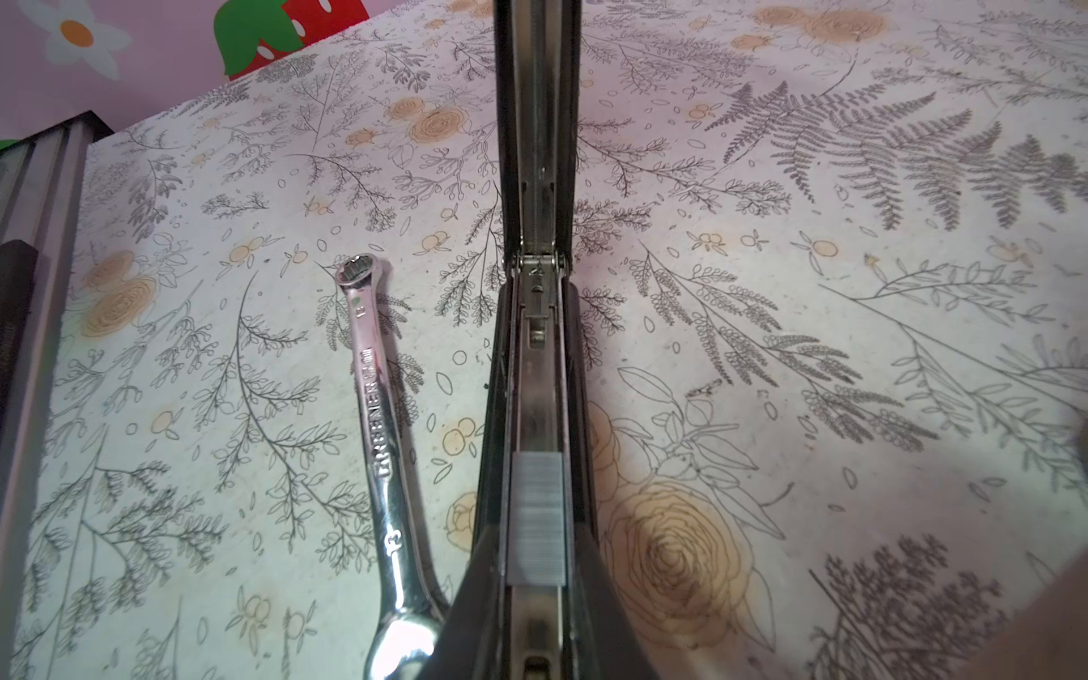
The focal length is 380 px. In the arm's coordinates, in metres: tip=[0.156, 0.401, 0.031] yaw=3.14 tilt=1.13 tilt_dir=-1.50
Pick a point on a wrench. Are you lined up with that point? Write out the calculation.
Wrench: pixel (377, 424)
Spot straight below the gripper: (533, 547)
Gap right in the picture ≈ -0.057 m
Gap up in the picture ≈ 0.040 m
Picture right, in the arm's axes = (cos(yaw), sin(yaw)) = (cos(3.14), sin(3.14)) = (-1.000, 0.002)
Picture up, in the arm's axes = (-sin(yaw), cos(yaw)) = (-0.002, -1.000)
Move = gap right * picture right + gap up * picture up = -0.057 * (-1.000, 0.002) + 0.040 * (-0.002, -1.000) = (0.057, -0.040) m
New position = tip + move = (0.156, 0.401) + (0.057, -0.040) = (0.213, 0.361) m
Distance to move = sqrt(0.057^2 + (-0.040)^2) = 0.070 m
Lined up (within 0.02 m)? 0.070 >= 0.02, so no
